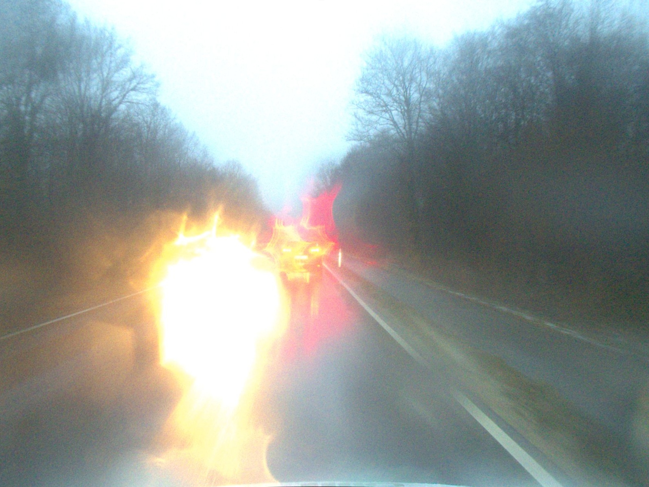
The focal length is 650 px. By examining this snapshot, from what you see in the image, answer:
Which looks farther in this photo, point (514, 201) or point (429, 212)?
point (429, 212)

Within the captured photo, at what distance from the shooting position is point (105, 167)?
3235 centimetres

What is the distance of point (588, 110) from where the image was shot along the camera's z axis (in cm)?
2154

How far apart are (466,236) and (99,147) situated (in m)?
19.4

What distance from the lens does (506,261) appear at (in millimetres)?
28500

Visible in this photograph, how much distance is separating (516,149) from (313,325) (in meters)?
11.5

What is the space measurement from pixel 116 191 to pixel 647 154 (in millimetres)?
28653

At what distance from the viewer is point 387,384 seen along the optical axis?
23.4 ft

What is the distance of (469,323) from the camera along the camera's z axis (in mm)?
13259

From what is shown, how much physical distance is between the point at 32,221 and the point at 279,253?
71.1 feet

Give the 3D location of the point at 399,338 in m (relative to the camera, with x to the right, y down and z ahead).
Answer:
(1.22, 1.48, 10.71)

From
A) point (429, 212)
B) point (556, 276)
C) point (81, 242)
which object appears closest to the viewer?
point (556, 276)

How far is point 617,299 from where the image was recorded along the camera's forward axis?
18821 millimetres

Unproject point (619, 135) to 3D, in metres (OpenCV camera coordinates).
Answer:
(8.98, -3.14, 20.01)

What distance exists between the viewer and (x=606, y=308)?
18.9 m

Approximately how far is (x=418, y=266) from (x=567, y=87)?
82.5 feet

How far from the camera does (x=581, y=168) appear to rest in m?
21.3

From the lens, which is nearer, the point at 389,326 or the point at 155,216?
the point at 389,326

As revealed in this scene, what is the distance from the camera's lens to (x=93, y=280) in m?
31.3

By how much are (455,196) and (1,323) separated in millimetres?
29869

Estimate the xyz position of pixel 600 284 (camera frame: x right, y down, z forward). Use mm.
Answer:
(8076, 1138, 19267)

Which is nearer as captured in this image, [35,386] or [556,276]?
[35,386]

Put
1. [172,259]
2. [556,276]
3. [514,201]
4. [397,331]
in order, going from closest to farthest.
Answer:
[397,331] < [556,276] < [514,201] < [172,259]
